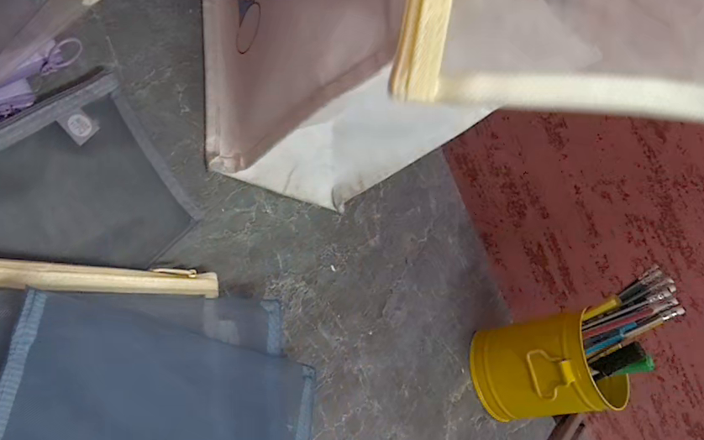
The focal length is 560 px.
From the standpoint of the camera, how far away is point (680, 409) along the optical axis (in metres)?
0.71

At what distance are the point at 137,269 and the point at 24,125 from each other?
110 mm

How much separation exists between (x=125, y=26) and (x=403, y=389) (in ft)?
1.24

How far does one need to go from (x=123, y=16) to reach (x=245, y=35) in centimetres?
9.7

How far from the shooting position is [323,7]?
371 mm

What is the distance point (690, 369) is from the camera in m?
0.70

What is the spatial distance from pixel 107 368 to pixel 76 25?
0.764ft

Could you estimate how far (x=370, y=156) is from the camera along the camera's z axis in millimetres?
485

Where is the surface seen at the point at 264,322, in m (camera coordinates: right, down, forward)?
(-0.065, 0.068, 0.399)

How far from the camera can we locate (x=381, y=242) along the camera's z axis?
0.57 meters

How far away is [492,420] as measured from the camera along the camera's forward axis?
0.62m

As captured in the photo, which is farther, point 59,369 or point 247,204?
point 247,204

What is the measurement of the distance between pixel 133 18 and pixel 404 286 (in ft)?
1.12

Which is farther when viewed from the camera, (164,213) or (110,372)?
(164,213)

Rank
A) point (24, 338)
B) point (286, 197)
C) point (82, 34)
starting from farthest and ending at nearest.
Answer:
point (286, 197), point (82, 34), point (24, 338)

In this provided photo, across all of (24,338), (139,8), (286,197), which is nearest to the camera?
(24,338)

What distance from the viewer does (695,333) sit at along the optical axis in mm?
686

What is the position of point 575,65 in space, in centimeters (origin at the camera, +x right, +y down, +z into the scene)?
(7.7, -5.2, 21.9)

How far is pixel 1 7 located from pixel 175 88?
0.481 feet

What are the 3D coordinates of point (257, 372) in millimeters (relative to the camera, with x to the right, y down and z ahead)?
(-66, 97, 378)

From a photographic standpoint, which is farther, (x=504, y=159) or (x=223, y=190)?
(x=504, y=159)

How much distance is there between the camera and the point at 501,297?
0.72m

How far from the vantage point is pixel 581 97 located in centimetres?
22.2
